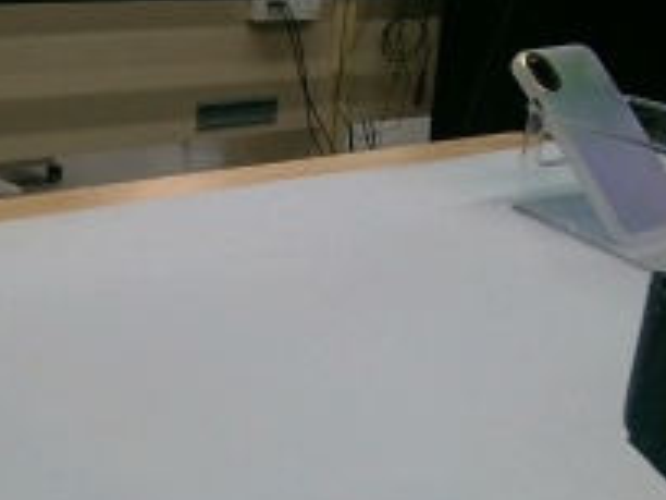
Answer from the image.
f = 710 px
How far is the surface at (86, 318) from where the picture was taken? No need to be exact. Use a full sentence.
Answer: Along the camera's viewing axis, the surface at (86, 318) is 33 cm out.
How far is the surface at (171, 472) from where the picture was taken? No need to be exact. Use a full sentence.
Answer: Along the camera's viewing axis, the surface at (171, 472) is 25 cm out.
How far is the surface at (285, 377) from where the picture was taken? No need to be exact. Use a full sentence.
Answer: Along the camera's viewing axis, the surface at (285, 377) is 31 cm out.
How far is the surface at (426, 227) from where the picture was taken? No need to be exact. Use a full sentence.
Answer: Along the camera's viewing axis, the surface at (426, 227) is 48 cm out.
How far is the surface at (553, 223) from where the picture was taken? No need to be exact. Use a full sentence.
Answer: Along the camera's viewing axis, the surface at (553, 223) is 50 cm out.
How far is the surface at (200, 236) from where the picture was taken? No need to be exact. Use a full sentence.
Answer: Along the camera's viewing axis, the surface at (200, 236) is 43 cm out.
